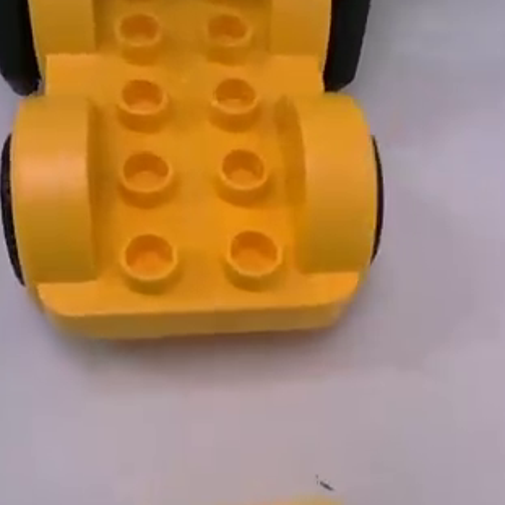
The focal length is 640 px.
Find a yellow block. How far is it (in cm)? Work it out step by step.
Pixel: (195, 187)
Endpoints: (13, 145), (372, 145)
Size in pixels = 372 - 13 = 359 px
True size: about 5.5 cm
Depth = focal length * true size / size in pixels = 640 * 5.5 / 359 = 9.8 cm
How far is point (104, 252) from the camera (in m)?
0.101
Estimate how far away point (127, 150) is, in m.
0.108
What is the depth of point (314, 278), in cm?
10.2
